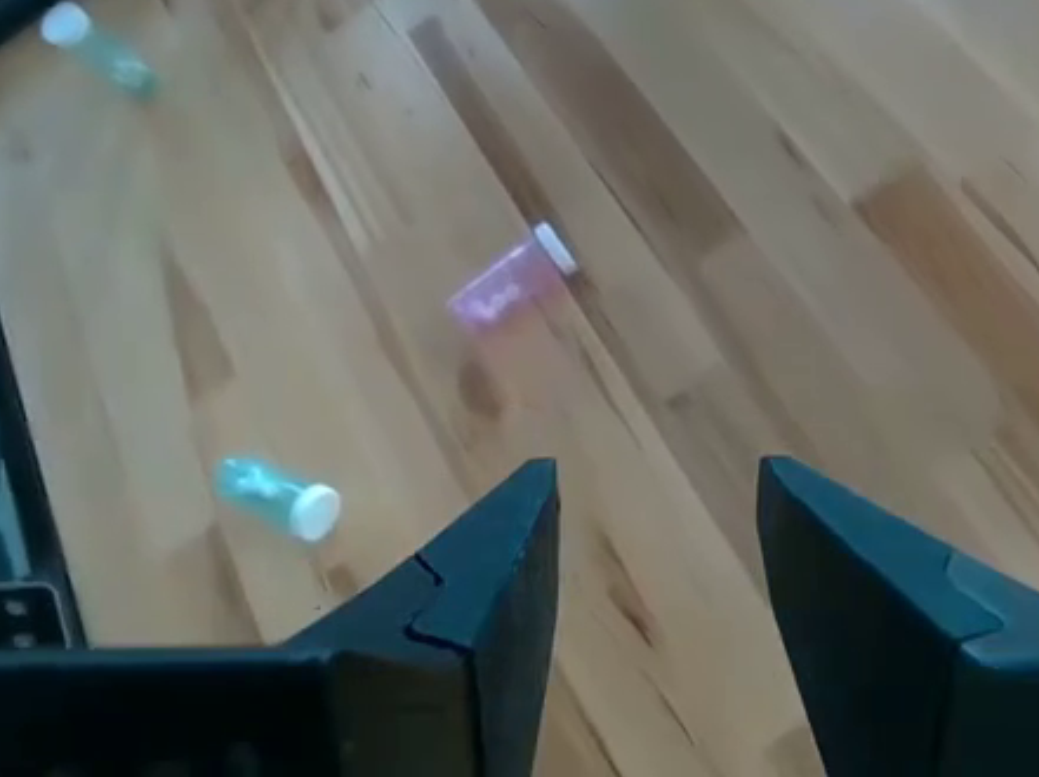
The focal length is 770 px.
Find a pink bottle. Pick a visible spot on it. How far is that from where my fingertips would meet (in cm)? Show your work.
Where the fingertips would meet: at (673, 486), depth ≈ 10.9 cm
Pink bottle: at (524, 271), depth ≈ 38.6 cm
Ahead = object depth - fingertip depth = 38.6 - 10.9 = 27.7 cm
Right of the fingertips ≈ -4.8 cm
Down from the fingertips ≈ -6.1 cm
Total distance = √(ahead² + right² + down²) = √(27.7² + (-4.8)² + (-6.1)²) = 28.8 cm
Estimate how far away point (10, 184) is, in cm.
50.2
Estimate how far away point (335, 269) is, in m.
0.419
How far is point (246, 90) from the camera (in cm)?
47.3
